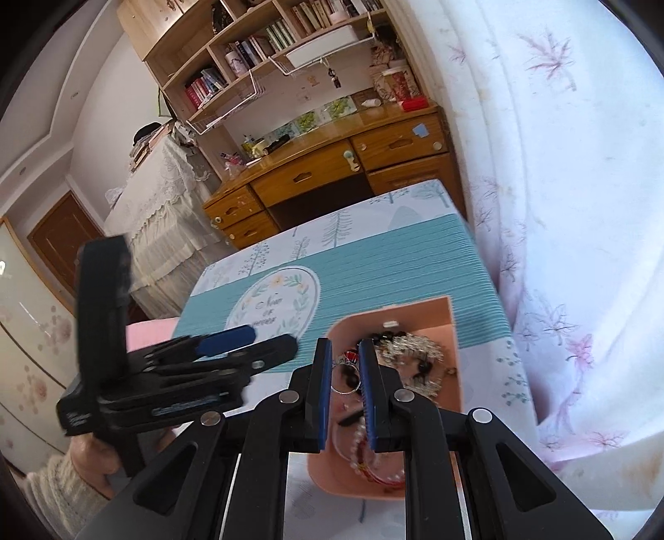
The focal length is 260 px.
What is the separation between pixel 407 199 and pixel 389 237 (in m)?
0.135

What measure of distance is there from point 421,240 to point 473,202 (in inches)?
18.69

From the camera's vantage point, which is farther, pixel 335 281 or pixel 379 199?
pixel 379 199

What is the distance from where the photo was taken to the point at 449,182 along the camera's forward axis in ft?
3.499

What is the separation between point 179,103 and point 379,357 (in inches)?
75.42

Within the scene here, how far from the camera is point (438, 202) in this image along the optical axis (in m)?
0.484

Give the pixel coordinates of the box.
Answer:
[415, 316]

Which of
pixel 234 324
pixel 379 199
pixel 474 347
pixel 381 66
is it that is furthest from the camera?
pixel 381 66

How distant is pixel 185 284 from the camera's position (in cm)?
169.7

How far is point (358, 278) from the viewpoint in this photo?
1.432ft

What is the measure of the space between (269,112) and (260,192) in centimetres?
76.7

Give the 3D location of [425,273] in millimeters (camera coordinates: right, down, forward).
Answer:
(127, -14, 376)

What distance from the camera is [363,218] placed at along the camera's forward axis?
1.844 ft

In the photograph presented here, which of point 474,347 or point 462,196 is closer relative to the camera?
point 474,347

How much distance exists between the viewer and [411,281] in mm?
379

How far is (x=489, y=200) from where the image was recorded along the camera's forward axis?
2.061 feet

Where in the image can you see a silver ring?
[345, 389]

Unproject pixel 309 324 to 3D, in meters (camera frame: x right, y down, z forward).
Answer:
(-0.054, 0.069, 0.411)

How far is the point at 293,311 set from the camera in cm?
45.2
